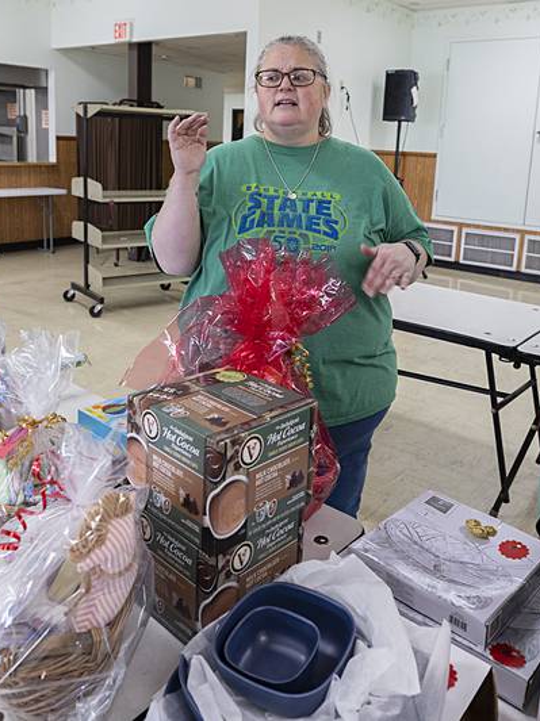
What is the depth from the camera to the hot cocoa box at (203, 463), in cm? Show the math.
Edges: (129, 465), (313, 465)
Real size across the view ≈ 21.6 cm
Size in pixels = 313 - 129 = 184 px
Focal length ≈ 680 px
Depth = focal length · real size / size in pixels = 680 · 21.6 / 184 = 79.8 cm
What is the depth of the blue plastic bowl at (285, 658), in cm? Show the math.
Edges: (316, 590), (247, 703)
Real size across the view ≈ 13.8 cm
Size in pixels = √((316 - 247)² + (703 - 590)²) = 132 px
Depth = focal length · real size / size in pixels = 680 · 13.8 / 132 = 71.1 cm
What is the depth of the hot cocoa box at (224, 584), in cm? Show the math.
Edges: (141, 532), (303, 533)
Real size across the view ≈ 19.8 cm
Size in pixels = √((303 - 141)² + (533 - 532)²) = 162 px
Depth = focal length · real size / size in pixels = 680 · 19.8 / 162 = 83.1 cm
